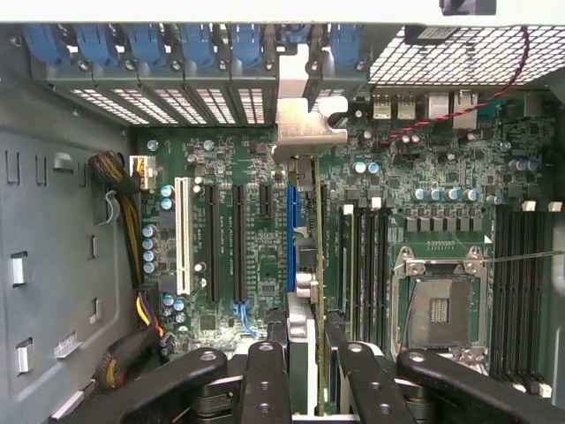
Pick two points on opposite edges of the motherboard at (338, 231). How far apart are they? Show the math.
Physical size ≈ 31.5 cm
Endpoints: (143, 226), (550, 238)
Size in pixels = √((550 − 143)² + (238 − 226)²) = 407 px
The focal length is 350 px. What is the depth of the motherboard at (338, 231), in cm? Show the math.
Distance from the camera = focal length × physical size / size in pixels = 350 × 31.5 / 407 = 27.1 cm
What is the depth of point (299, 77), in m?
0.16
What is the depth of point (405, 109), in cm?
24.8
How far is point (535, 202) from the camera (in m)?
0.25
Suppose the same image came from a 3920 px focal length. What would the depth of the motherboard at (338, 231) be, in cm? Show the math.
Distance from the camera = focal length × physical size / size in pixels = 3920 × 31.5 / 407 = 303.4 cm
